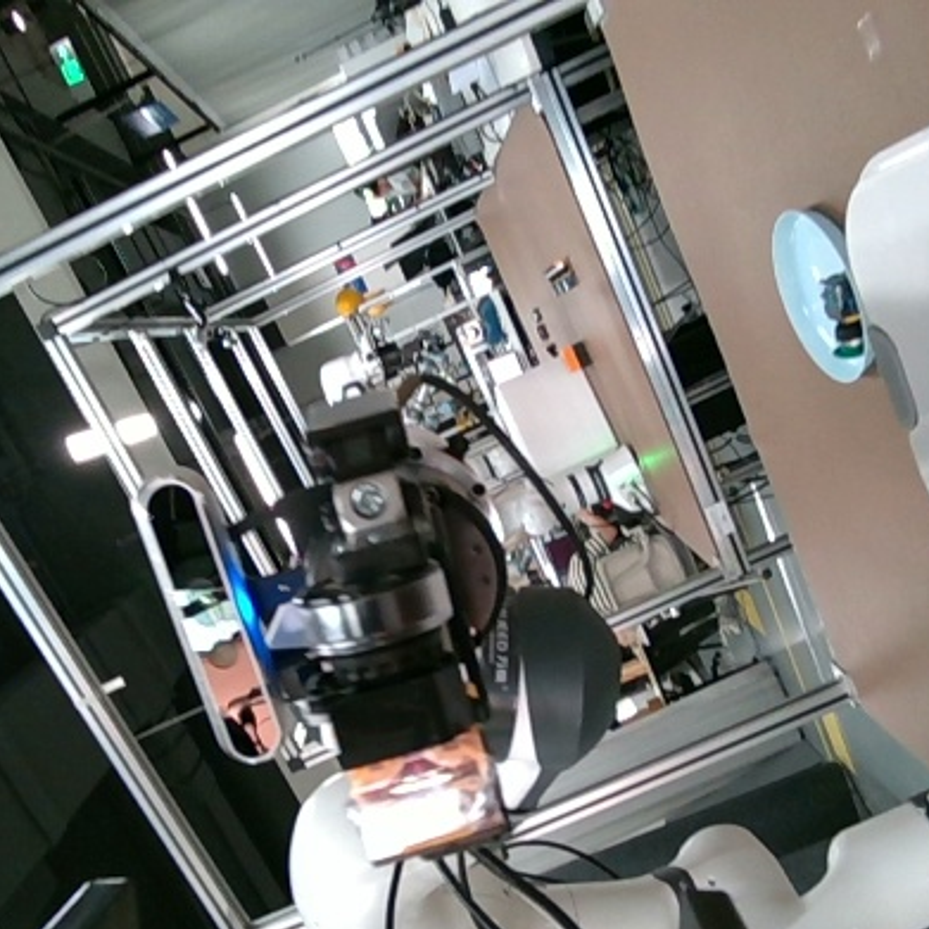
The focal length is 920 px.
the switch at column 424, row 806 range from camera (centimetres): 21.6
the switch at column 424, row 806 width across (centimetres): 3.4
